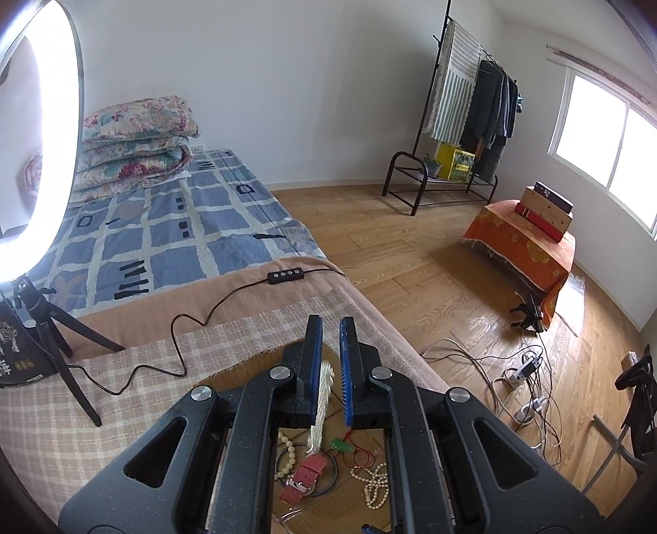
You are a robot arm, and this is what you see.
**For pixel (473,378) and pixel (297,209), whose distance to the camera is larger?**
Pixel (297,209).

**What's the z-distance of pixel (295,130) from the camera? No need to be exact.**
1.41 meters.

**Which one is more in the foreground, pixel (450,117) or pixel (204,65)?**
Pixel (204,65).

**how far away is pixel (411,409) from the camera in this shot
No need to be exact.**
0.06 meters.

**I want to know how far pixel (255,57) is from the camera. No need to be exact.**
1.00 meters.

